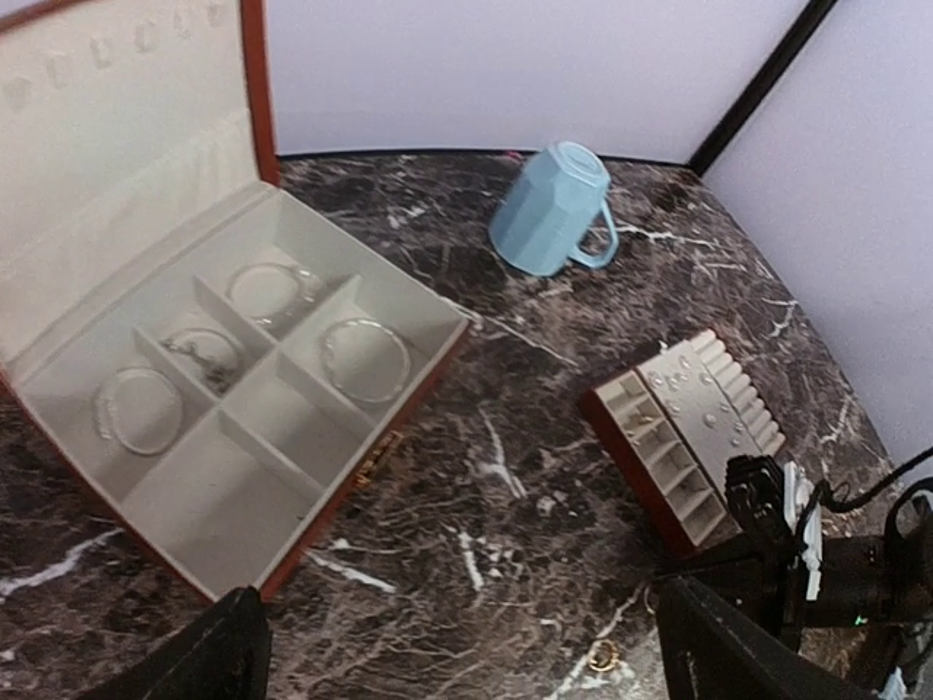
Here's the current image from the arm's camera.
Increasing the gripper's distance from the pale blue mug requires a lateral move to the left.
camera-frame move from the pale blue mug at (545, 215) to the box at (219, 356): 0.234 meters left, 0.119 meters down and 0.102 meters back
The side of the image the box at (219, 356) must move toward to reach the jewelry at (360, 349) is the right.
Toward the pale blue mug, the jewelry must move in the image in this vertical direction: up.
